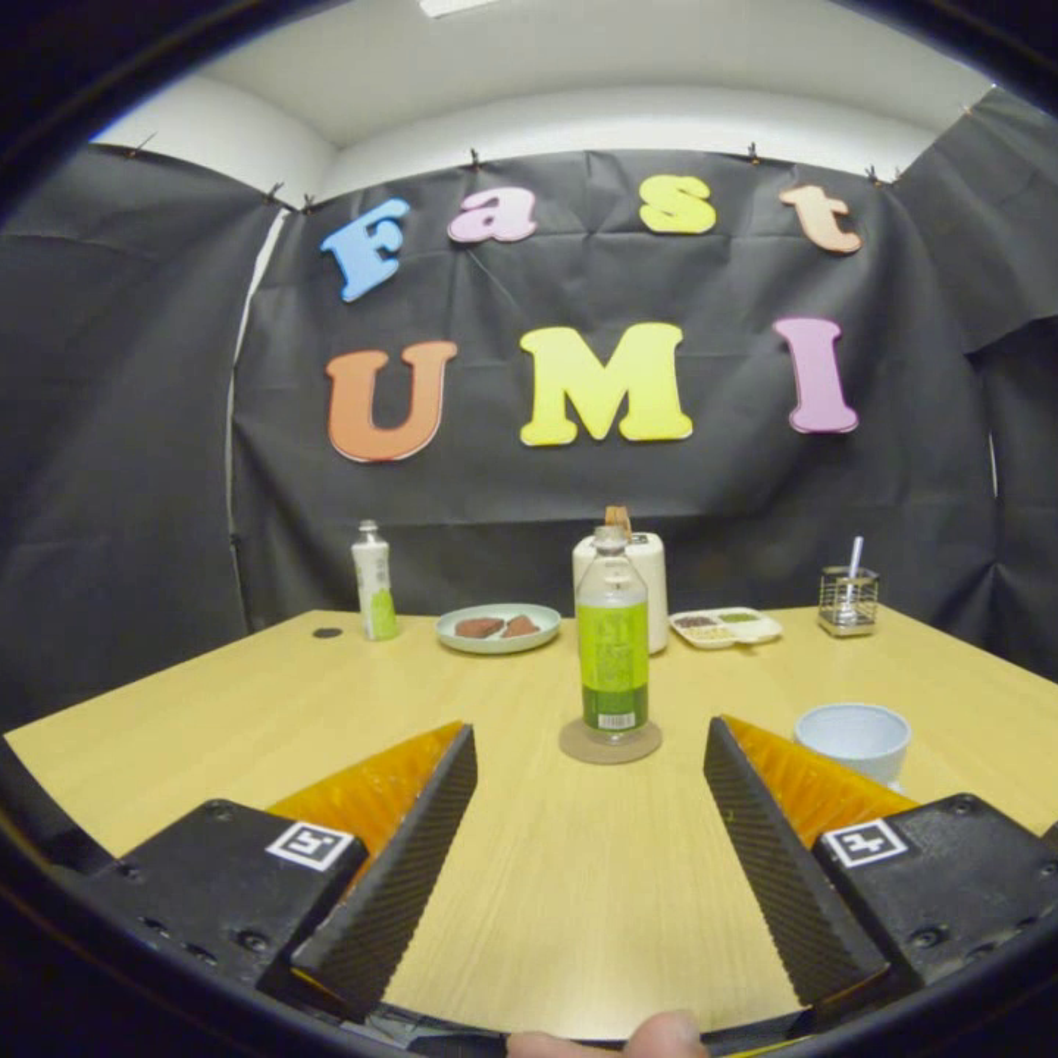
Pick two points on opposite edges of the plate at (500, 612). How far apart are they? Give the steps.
True size ≈ 19.6 cm
Opposite edges: (437, 628), (557, 628)
Size in the image = 557 - 437 = 120 px
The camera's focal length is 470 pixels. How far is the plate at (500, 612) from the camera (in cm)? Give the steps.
Depth = focal length × true size / size in the image = 470 × 19.6 / 120 = 76.8 cm
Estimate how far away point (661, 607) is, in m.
0.637
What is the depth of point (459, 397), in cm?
89.9
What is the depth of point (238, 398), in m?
0.871
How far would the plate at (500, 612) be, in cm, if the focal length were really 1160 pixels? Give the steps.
Depth = focal length × true size / size in the image = 1160 × 19.6 / 120 = 189.5 cm
